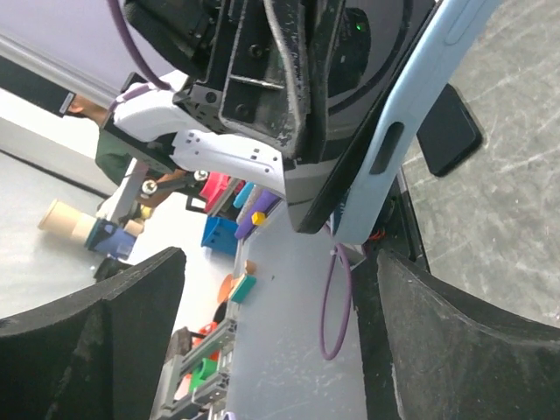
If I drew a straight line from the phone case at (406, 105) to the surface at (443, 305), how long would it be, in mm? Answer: Approximately 49 millimetres
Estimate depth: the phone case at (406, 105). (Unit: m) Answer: Approximately 0.094 metres
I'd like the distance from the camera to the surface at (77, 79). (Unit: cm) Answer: Approximately 71.9 centimetres
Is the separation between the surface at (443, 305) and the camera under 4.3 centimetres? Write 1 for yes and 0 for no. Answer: 0
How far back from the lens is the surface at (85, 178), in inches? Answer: Approximately 124.0 inches
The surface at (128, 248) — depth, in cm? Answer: Approximately 279.2 centimetres
